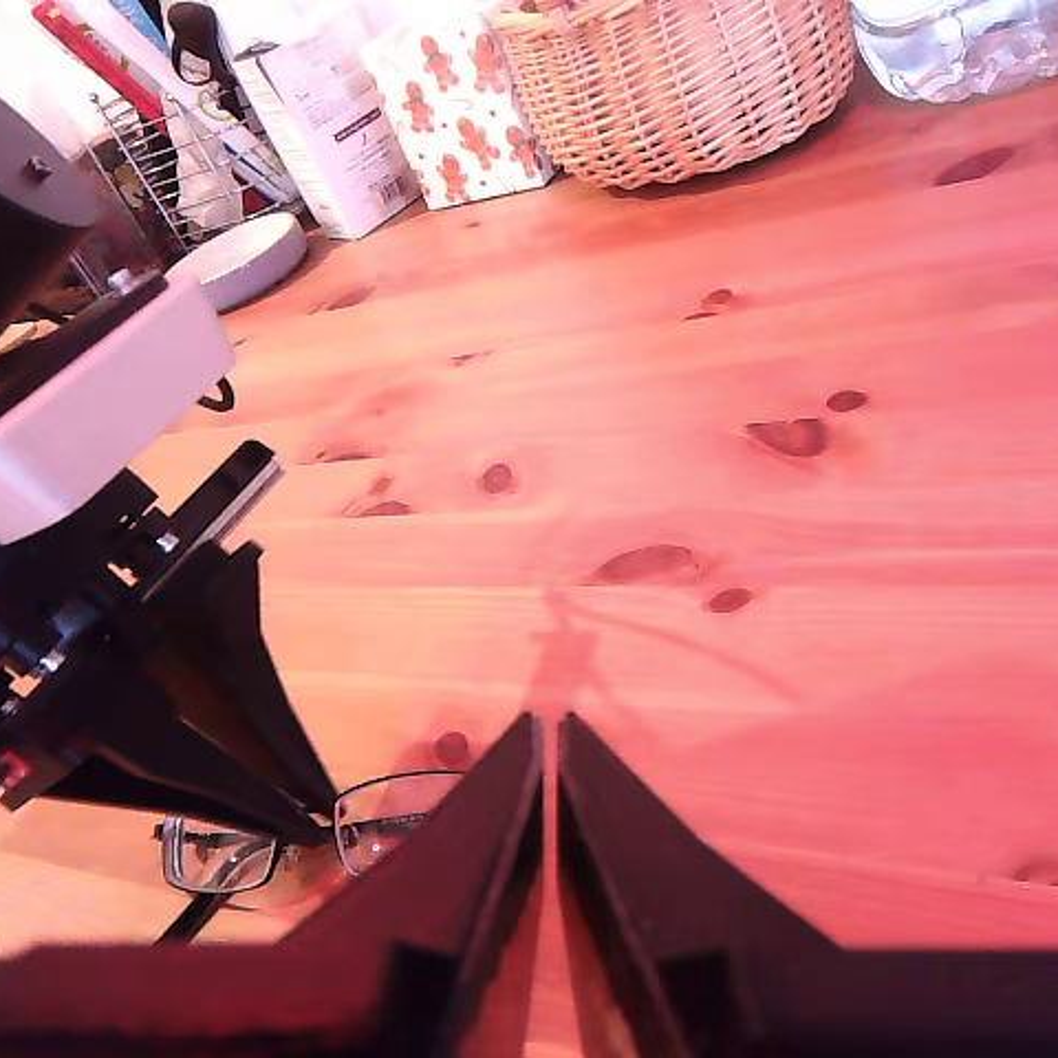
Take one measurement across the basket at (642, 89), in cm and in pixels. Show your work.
Actual size: about 20.1 cm
Edges: (521, 94), (845, 94)
Size in pixels = 845 - 521 = 324 px
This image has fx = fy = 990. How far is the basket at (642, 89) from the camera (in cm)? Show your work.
Distance = focal length * actual size / size in pixels = 990 * 20.1 / 324 = 61.4 cm
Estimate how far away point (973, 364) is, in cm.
37.7
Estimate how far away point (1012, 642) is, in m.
0.27
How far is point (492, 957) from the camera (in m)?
0.09
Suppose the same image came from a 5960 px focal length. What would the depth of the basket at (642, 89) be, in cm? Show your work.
Distance = focal length * actual size / size in pixels = 5960 * 20.1 / 324 = 369.7 cm
